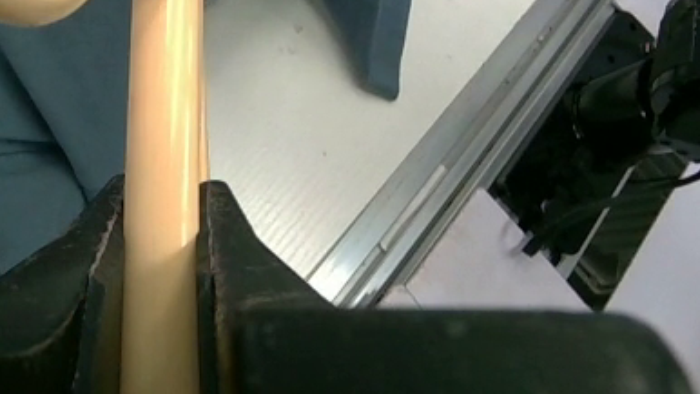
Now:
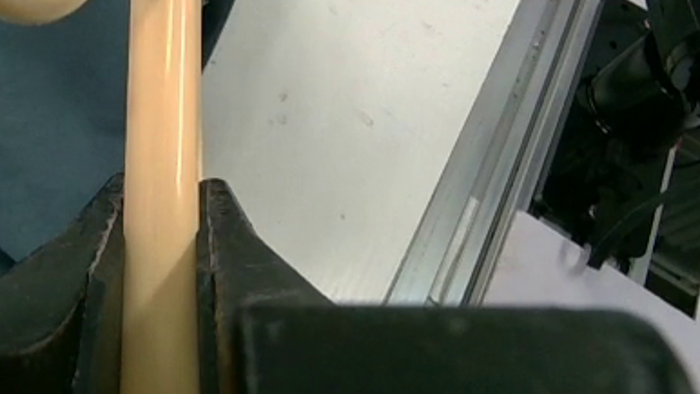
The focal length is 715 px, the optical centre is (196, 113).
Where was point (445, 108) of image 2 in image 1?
[442, 77]
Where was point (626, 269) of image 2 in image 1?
[556, 262]
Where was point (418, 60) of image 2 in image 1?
[430, 26]
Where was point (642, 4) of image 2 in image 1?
[653, 28]
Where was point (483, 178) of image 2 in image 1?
[456, 151]
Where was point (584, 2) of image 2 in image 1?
[597, 11]
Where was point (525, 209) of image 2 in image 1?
[485, 188]
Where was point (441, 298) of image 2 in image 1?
[388, 247]
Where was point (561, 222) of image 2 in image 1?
[513, 207]
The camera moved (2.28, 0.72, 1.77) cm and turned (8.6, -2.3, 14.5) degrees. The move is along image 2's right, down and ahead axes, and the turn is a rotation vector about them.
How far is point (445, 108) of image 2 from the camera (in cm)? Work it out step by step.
Match in image 1: (442, 77)
Lens distortion: small
With the camera's turn undone = (442, 77) rotated by (-8.6, 2.3, -14.5) degrees = (470, 119)
Shift in x = 470 - 445 = 25 px
Pixels from centre = 470 - 196 = 274 px
Depth = (focal length · move right - pixels from centre · move ahead) / shift = (715 · 2.28 - 274 · 1.77) / 25 = (1630.2 - 484.98) / 25 = 1145.22 / 25 = 45.8 cm
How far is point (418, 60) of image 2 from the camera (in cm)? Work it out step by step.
Match in image 1: (430, 26)
Lens distortion: small
With the camera's turn undone = (430, 26) rotated by (-8.6, 2.3, -14.5) degrees = (443, 73)
Shift in x = 443 - 418 = 25 px
Pixels from centre = 443 - 196 = 247 px
Depth = (focal length · move right - pixels from centre · move ahead) / shift = (715 · 2.28 - 247 · 1.77) / 25 = (1630.2 - 437.19) / 25 = 1193.01 / 25 = 47.7 cm
